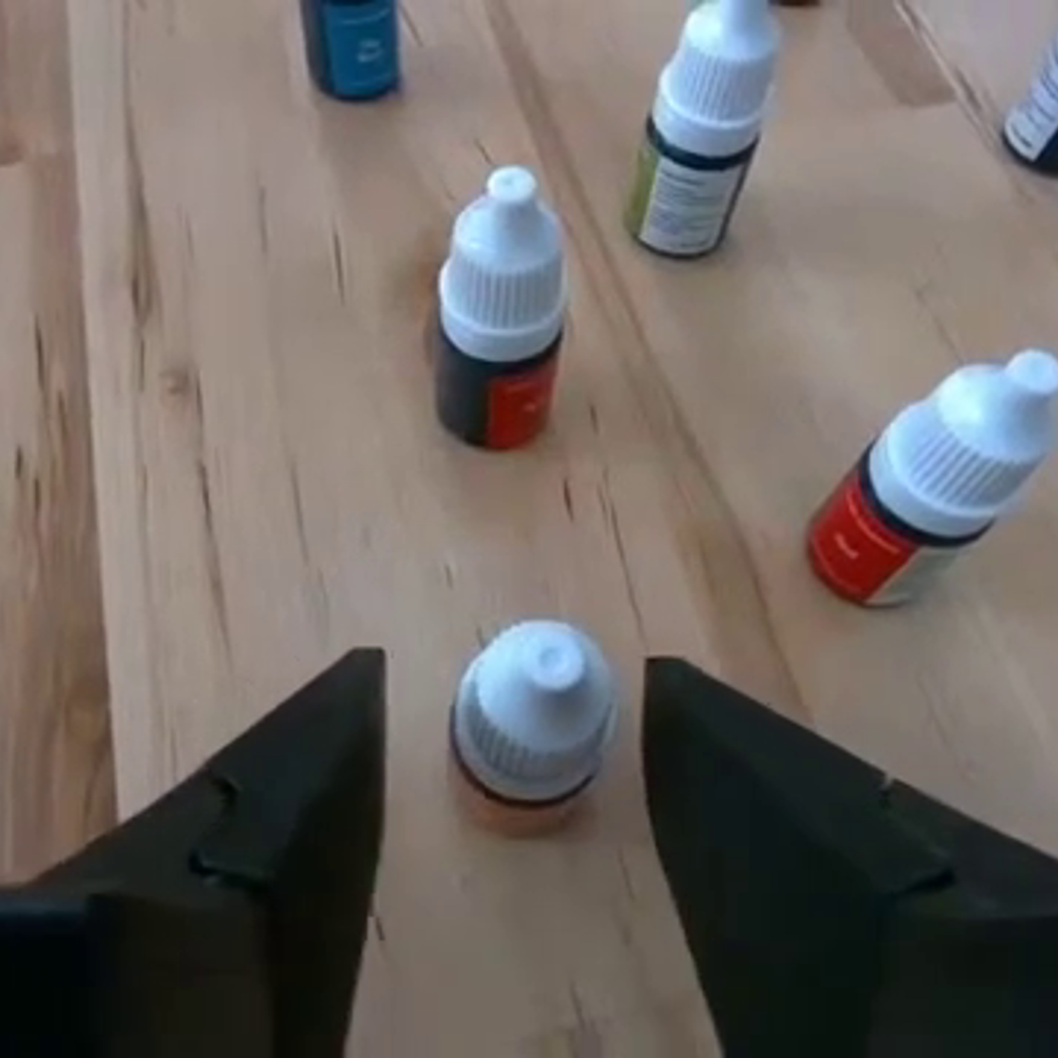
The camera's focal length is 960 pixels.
1. From the white cap at x=501, y=277, how far is the small white-capped bottle at x=715, y=77? Roughly is fine.
5 centimeters.
2. 4 centimeters of clearance, enough for the white cap at x=501, y=277? (yes/no)
Yes.
3. Camera distance of the white cap at x=501, y=277? Roughly is fine.
12 centimeters.
